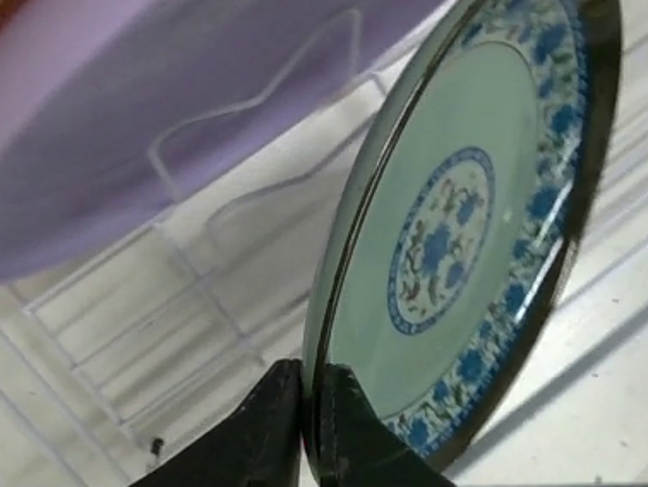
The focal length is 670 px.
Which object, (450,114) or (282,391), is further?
(450,114)

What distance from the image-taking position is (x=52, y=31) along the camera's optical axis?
10.6 cm

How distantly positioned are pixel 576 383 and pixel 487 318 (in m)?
0.154

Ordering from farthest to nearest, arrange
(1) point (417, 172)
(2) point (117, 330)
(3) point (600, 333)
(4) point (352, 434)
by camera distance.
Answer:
(3) point (600, 333)
(2) point (117, 330)
(1) point (417, 172)
(4) point (352, 434)

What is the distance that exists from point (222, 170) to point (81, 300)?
82 mm

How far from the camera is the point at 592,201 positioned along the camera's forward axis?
0.220m

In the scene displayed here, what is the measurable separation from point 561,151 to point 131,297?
0.185 m

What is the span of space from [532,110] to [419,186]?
0.169 ft

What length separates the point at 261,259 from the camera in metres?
0.303

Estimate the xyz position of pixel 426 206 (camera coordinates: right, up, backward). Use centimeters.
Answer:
(2.6, 0.9, -17.4)

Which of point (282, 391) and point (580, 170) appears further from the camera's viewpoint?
point (580, 170)

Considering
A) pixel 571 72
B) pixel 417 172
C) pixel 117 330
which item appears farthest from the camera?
pixel 117 330

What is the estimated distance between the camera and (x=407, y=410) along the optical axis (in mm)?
197

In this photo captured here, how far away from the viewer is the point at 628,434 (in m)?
0.354

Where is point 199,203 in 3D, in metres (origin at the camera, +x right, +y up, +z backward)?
(-0.054, 0.017, -0.295)

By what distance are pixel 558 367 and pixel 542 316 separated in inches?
5.08

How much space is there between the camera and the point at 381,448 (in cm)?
9.1

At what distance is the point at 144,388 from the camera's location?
0.296 metres

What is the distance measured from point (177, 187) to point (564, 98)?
0.150 meters

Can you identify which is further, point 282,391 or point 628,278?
point 628,278

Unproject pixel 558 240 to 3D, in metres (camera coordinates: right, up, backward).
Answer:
(0.078, 0.001, -0.222)

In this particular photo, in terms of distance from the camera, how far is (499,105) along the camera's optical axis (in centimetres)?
18.6

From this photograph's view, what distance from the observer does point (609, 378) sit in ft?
1.141
